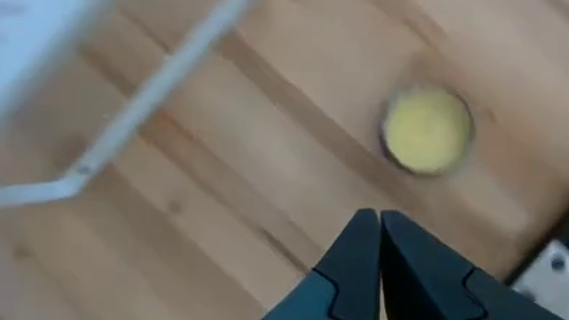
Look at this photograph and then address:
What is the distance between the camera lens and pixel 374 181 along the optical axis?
328mm

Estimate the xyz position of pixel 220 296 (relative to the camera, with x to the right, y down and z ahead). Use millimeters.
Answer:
(-45, 97, 343)

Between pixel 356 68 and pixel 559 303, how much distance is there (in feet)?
0.68

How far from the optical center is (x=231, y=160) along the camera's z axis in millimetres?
343

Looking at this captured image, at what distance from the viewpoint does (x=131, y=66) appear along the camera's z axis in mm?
356

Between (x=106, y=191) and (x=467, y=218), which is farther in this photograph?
(x=106, y=191)

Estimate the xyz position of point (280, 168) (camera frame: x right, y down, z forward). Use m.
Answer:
(-0.002, 0.006, 0.337)

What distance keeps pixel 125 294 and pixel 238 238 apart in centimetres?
9.2

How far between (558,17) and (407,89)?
4.69 inches

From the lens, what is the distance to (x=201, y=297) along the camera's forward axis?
0.34m

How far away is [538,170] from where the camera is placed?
311 mm

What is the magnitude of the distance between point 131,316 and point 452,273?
32.6 cm

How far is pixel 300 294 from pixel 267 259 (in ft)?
0.90

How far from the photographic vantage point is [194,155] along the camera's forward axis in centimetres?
34.7

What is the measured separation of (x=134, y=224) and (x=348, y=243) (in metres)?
0.29

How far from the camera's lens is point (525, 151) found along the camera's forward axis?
1.026ft

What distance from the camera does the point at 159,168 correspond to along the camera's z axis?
351 mm

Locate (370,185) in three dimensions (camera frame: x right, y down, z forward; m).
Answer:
(0.061, 0.018, 0.328)

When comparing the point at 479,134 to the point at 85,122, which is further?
the point at 85,122

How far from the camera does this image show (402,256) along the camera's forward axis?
0.08 m

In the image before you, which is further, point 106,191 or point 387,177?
point 106,191
